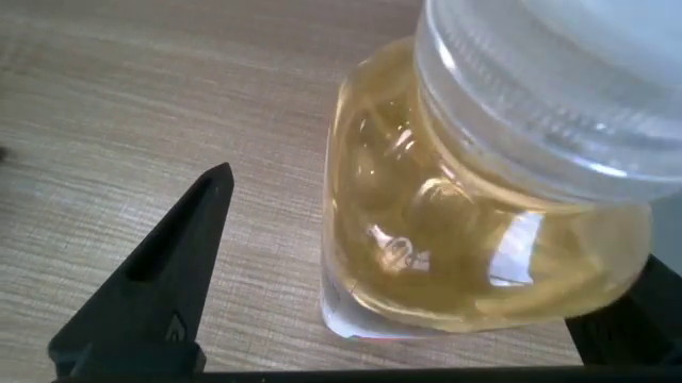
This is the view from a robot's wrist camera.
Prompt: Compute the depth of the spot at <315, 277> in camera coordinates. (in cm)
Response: 20.7cm

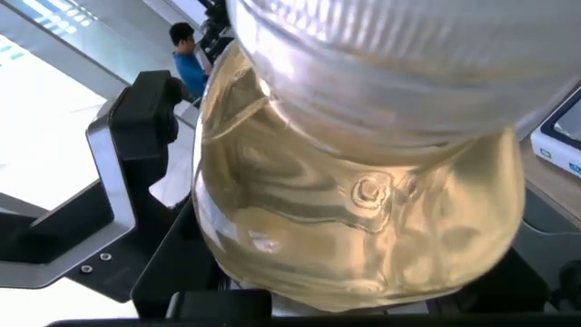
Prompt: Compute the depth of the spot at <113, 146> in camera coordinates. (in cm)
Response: 18.8cm

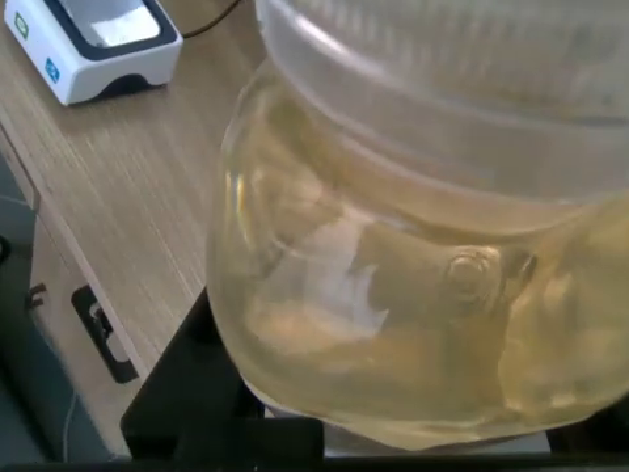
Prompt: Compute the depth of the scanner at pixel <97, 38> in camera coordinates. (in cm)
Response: 39.5cm

